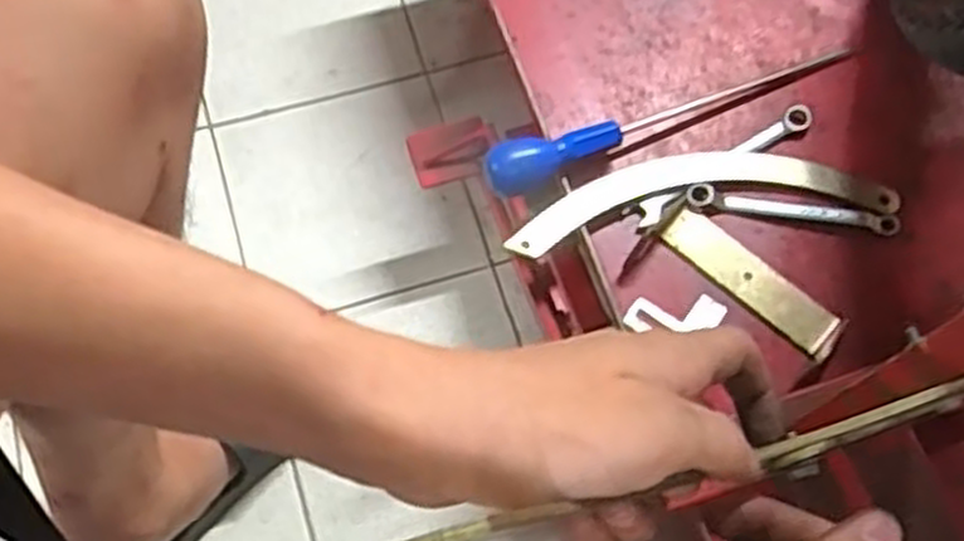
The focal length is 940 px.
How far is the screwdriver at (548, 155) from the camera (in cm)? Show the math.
Opposite edges: (486, 177), (847, 55)
Real size across the view ≈ 25.4 cm
Apparent size = √((847 − 486)² + (177 − 55)²) = 381 px
Depth = focal length × real size / apparent size = 940 × 25.4 / 381 = 62.7 cm
